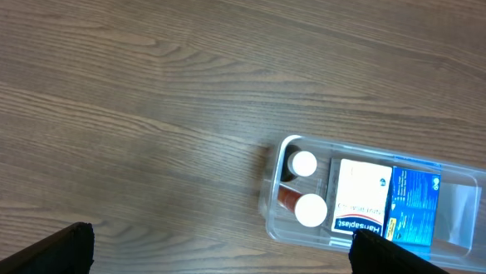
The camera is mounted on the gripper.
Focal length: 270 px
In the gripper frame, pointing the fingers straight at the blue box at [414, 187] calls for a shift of 29.3 cm right and 16.6 cm down.
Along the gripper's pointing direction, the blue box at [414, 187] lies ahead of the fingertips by 26.3 cm.
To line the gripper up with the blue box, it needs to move 29.3 cm right.
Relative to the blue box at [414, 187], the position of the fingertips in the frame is lower.
